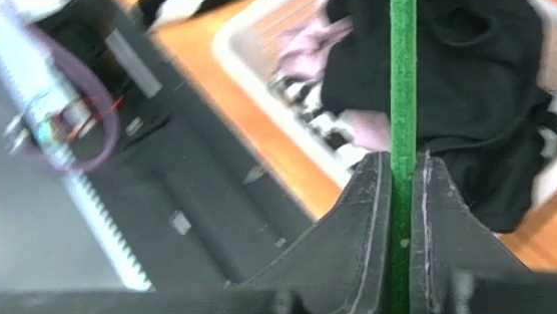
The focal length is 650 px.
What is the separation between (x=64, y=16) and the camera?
0.662 metres

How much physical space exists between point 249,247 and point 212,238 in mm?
39

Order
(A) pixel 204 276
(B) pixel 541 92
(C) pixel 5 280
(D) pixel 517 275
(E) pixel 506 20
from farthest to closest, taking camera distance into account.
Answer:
(C) pixel 5 280 > (A) pixel 204 276 > (B) pixel 541 92 > (E) pixel 506 20 > (D) pixel 517 275

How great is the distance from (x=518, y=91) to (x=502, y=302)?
451mm

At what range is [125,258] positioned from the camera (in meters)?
0.653

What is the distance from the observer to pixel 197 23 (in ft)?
2.721

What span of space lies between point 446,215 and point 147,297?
0.070 meters

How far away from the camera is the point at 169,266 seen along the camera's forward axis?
0.635m

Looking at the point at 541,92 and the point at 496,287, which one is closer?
the point at 496,287

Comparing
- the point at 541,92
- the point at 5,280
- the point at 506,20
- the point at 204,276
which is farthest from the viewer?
the point at 5,280

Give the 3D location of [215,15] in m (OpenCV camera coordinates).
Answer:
(-0.076, -0.179, 0.829)

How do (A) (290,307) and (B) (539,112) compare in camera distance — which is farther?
(B) (539,112)

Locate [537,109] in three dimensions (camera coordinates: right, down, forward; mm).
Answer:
(208, -37, 493)

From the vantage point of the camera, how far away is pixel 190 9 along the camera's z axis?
2.713 feet

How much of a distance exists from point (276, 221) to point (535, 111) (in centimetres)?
27.2

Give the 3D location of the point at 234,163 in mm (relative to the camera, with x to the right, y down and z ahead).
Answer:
(-42, 5, 697)

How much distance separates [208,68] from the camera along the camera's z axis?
780mm

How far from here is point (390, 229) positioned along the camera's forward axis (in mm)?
101

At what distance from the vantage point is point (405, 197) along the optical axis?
11.1 centimetres

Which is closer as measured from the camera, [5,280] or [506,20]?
[506,20]

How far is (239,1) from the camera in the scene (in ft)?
2.738

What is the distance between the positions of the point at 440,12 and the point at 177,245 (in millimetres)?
333

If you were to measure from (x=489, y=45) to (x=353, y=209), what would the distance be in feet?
1.293
